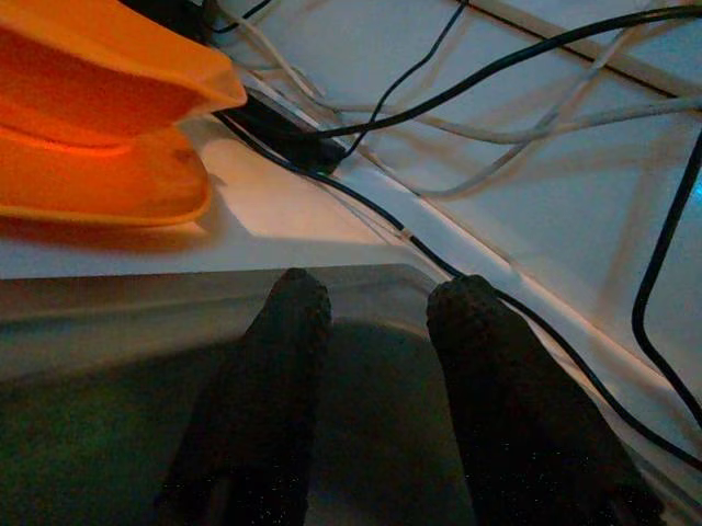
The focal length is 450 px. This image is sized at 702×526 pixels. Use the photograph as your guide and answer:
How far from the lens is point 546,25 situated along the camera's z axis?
31.1 centimetres

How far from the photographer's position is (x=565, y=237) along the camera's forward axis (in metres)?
0.34

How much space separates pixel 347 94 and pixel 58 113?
0.31m

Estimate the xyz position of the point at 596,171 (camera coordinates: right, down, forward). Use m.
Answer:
(0.179, -0.064, 0.315)

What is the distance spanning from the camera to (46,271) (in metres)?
0.14

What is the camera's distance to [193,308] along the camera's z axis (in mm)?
158

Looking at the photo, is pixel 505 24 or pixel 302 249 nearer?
pixel 302 249

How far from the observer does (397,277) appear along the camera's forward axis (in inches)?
11.86

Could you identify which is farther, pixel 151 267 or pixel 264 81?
pixel 264 81

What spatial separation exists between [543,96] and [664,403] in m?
0.24

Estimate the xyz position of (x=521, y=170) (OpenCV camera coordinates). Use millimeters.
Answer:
(136, -70, 347)

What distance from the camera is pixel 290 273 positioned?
0.359 feet

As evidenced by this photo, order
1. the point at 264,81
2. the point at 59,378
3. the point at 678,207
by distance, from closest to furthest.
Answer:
1. the point at 59,378
2. the point at 678,207
3. the point at 264,81

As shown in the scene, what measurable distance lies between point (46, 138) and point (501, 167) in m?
0.31

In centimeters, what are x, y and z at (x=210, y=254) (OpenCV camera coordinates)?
(-6.5, -0.2, 19.9)

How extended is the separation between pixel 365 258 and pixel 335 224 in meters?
0.04

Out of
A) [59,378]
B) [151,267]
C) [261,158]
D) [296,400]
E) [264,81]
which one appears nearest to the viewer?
[296,400]

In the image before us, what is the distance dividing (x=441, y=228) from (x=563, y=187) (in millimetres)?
103

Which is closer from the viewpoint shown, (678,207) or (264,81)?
(678,207)

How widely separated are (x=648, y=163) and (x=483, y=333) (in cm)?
29.4

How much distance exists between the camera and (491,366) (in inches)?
2.84

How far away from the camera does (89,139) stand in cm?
20.4

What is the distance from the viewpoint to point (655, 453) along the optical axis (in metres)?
0.28
